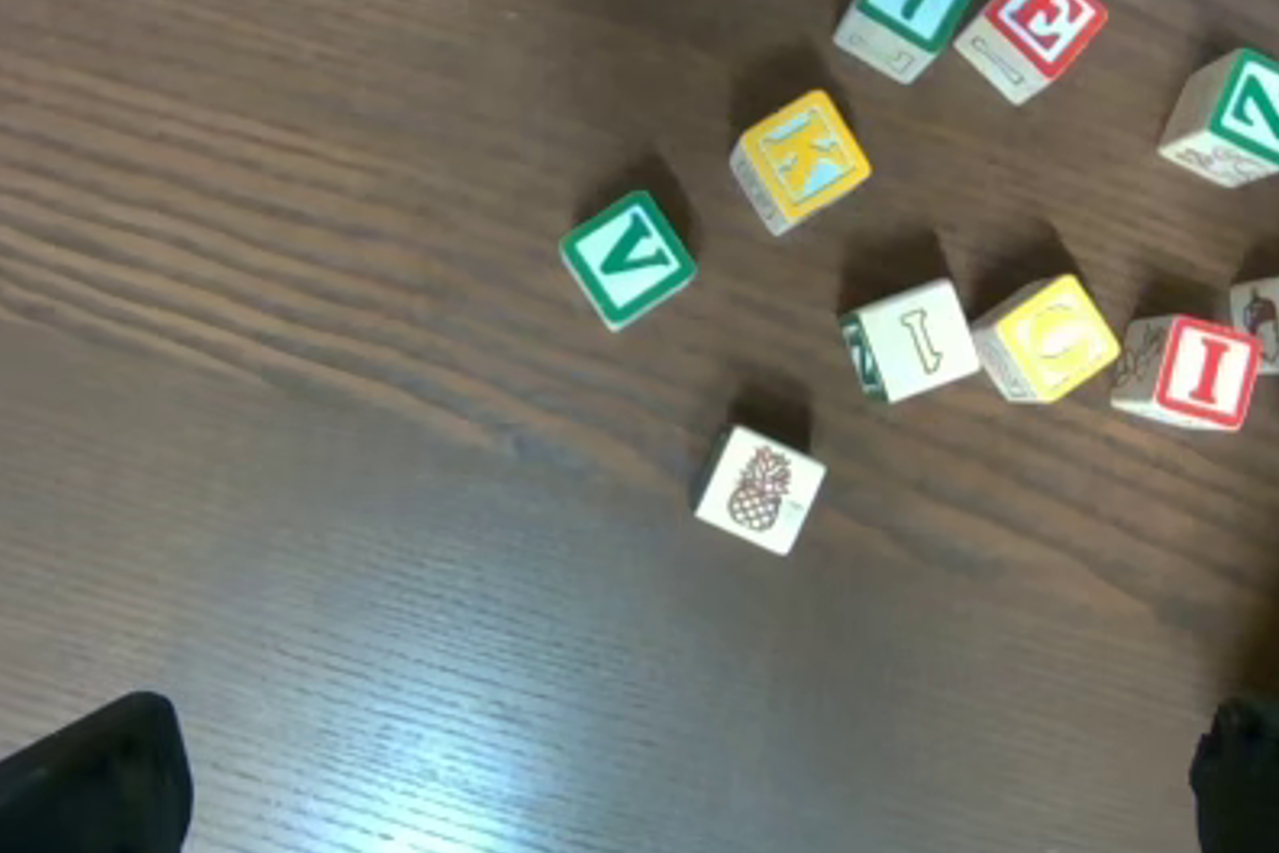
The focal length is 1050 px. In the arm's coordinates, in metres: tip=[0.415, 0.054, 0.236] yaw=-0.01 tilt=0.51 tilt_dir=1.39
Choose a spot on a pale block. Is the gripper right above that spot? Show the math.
Pale block: at (757, 492)
Going straight down, the gripper lands at: (605, 521)
Gap right in the picture: about 0.044 m
Gap up in the picture: about 0.011 m
Picture right, in the arm's axes = (cos(yaw), sin(yaw)) = (cos(-0.01), sin(-0.01)) = (1.000, -0.010)
Picture up, in the arm's axes = (-sin(yaw), cos(yaw)) = (0.010, 1.000)
Move = gap right * picture right + gap up * picture up = 0.044 * (1.000, -0.010) + 0.011 * (0.010, 1.000) = (0.044, 0.011) m
New position = tip + move = (0.415, 0.054) + (0.044, 0.011) = (0.459, 0.065) m
Distance to move = sqrt(0.044^2 + 0.011^2) = 0.045 m
Lined up (within 0.02 m)? 0.045 >= 0.02, so no
